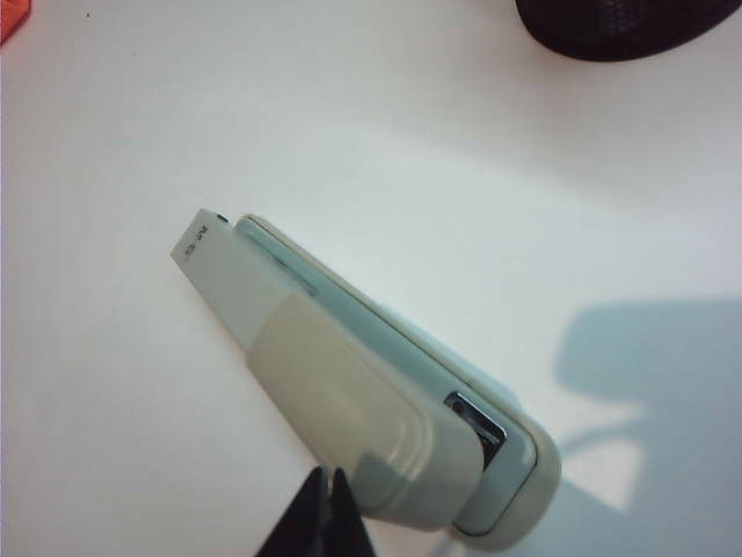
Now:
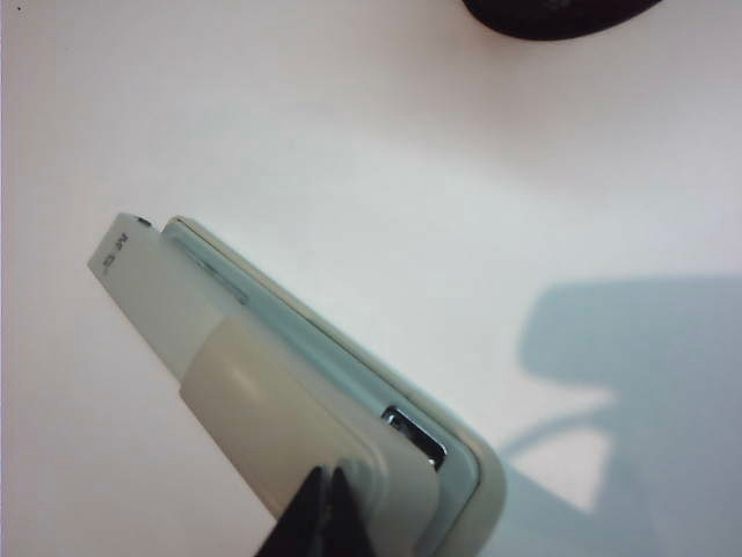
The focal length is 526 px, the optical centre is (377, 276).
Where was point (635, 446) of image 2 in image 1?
[672, 455]
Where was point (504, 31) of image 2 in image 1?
[560, 51]
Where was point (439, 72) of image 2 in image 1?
[494, 87]
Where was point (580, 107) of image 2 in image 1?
[631, 128]
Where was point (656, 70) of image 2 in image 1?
[708, 96]
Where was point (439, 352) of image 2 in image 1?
[483, 355]
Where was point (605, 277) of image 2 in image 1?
[650, 293]
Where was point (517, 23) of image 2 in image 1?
[573, 44]
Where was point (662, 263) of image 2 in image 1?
[706, 283]
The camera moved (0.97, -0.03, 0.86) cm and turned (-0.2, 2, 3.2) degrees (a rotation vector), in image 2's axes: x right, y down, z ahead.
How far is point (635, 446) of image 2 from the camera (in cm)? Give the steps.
Match in image 1: (672, 455)
Lens distortion: small
With the camera's turn undone = (672, 455) rotated by (0.2, -2, -3.2) degrees = (657, 434)
Disparity in x = 657 - 635 = 22 px
Pixels from centre = 657 - 377 = 280 px
Depth = (focal length · move right - pixels from centre · move ahead) / disparity = (526 · 0.97 - 280 · 0.86) / 22 = (510.22 - 240.8) / 22 = 269.42 / 22 = 12.2 cm
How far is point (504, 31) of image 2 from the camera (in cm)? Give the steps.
Match in image 1: (560, 51)
Lens distortion: small
With the camera's turn undone = (560, 51) rotated by (0.2, -2, -3.2) degrees = (527, 42)
Disparity in x = 527 - 504 = 23 px
Pixels from centre = 527 - 377 = 150 px
Depth = (focal length · move right - pixels from centre · move ahead) / disparity = (526 · 0.97 - 150 · 0.86) / 23 = (510.22 - 129) / 23 = 381.22 / 23 = 16.6 cm
